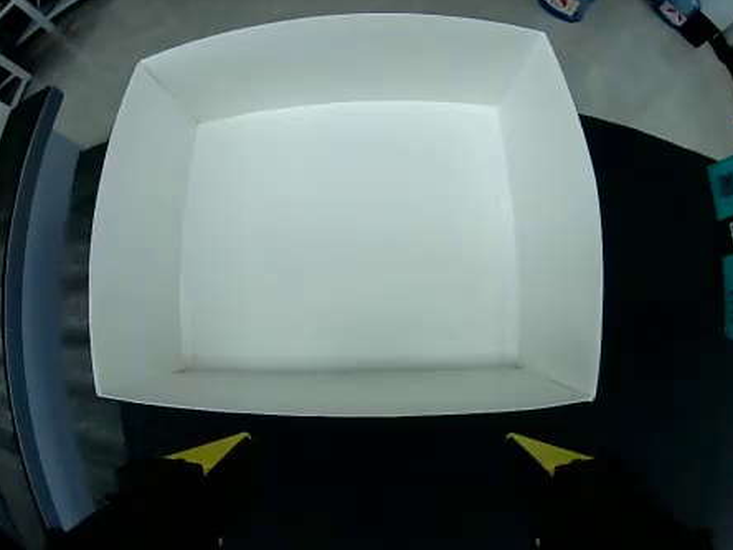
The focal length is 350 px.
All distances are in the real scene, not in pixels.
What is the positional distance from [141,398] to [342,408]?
15.2cm

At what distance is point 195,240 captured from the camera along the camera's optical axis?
357 millimetres

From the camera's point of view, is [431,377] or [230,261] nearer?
[431,377]

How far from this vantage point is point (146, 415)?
342mm

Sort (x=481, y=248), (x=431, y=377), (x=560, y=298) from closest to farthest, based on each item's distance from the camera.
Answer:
(x=560, y=298) → (x=431, y=377) → (x=481, y=248)

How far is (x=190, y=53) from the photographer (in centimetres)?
25.0

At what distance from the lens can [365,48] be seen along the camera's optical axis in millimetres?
278

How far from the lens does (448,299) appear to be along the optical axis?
0.34m

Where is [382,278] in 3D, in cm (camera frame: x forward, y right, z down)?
(34.6, 1.6, 0.3)

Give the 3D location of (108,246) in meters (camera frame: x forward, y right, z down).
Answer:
(0.231, -0.214, -0.029)

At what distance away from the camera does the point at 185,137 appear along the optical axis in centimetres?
35.2

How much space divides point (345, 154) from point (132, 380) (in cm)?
30.7

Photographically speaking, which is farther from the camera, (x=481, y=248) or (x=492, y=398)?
(x=481, y=248)

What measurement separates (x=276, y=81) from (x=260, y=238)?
17.0cm

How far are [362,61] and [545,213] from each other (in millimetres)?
225

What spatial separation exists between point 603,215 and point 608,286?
0.284 ft

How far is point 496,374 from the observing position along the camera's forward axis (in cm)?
30.2

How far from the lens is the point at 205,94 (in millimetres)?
321

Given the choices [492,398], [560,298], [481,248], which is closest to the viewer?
[492,398]

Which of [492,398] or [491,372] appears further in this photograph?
[491,372]

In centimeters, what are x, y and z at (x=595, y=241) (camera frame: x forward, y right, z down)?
(20.5, 15.8, -2.7)

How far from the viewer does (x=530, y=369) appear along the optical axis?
0.30m

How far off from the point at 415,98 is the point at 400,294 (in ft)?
0.73
